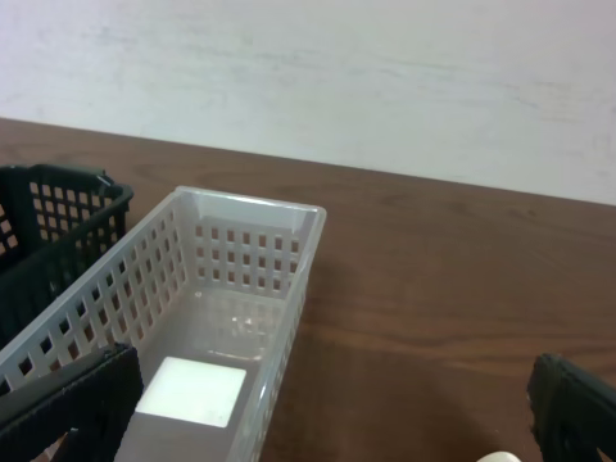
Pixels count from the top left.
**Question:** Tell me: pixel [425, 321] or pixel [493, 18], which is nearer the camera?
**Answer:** pixel [425, 321]

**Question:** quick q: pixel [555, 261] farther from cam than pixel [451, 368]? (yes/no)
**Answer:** Yes

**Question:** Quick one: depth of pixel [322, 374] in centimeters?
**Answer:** Somewhere near 29.9cm.

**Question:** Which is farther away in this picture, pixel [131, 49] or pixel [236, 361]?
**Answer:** That's pixel [131, 49].

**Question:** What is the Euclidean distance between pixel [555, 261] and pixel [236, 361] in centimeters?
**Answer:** Somewhere around 35.2cm.

